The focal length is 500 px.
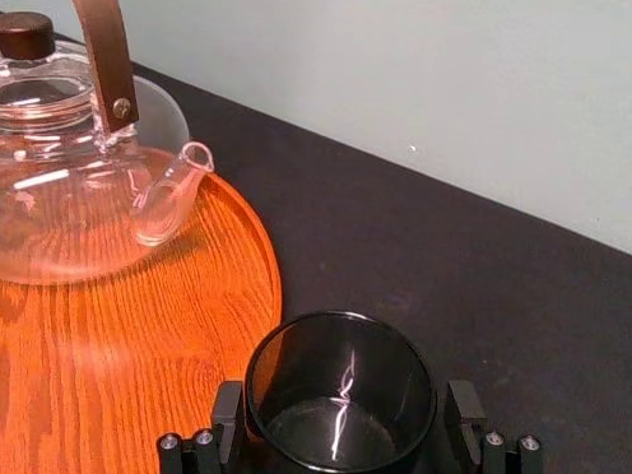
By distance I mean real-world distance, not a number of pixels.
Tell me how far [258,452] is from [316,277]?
137 mm

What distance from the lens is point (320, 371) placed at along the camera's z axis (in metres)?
0.207

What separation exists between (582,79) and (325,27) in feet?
0.617

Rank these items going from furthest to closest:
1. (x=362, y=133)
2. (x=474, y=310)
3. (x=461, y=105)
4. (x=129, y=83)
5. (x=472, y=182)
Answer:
(x=362, y=133) > (x=472, y=182) > (x=461, y=105) > (x=474, y=310) > (x=129, y=83)

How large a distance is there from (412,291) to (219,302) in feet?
0.356

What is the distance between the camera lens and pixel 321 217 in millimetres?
339

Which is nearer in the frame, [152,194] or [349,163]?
[152,194]

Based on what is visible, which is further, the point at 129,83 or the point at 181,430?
the point at 129,83

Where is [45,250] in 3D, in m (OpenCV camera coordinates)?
(-0.133, 0.007, 0.248)

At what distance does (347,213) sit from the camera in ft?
1.126

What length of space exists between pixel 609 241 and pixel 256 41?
12.48 inches

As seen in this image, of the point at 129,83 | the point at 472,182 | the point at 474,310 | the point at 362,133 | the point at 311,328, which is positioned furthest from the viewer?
the point at 362,133

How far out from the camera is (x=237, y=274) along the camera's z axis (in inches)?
11.19

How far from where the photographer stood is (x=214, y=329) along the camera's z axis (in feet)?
0.828

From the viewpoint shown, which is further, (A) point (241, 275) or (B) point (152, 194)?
(A) point (241, 275)

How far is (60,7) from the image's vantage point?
1.879 ft

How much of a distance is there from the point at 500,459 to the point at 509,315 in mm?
143

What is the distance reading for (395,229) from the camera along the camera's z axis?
332 millimetres

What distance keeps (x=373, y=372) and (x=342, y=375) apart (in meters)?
0.015

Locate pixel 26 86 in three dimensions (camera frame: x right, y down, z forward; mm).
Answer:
(-138, -72, 242)

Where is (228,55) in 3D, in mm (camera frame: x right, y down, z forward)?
(-79, -164, 457)

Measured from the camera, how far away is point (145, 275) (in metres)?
0.281

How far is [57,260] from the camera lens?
25.1cm
